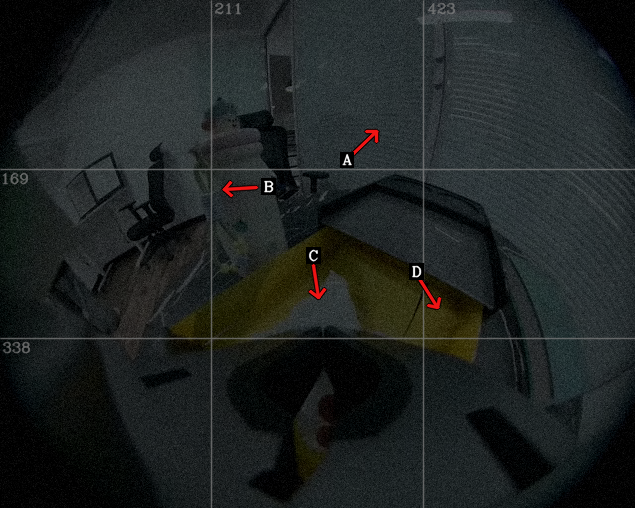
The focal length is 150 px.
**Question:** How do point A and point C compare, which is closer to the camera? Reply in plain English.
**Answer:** Point C is closest.

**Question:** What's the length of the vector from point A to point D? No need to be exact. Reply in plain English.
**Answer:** That's roughly 69 cm.

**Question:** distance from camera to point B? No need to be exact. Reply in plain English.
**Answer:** 10 cm from the camera.

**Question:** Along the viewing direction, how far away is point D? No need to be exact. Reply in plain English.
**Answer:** I'd say 14 cm.

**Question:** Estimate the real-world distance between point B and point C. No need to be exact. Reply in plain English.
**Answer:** It's about 12 cm.

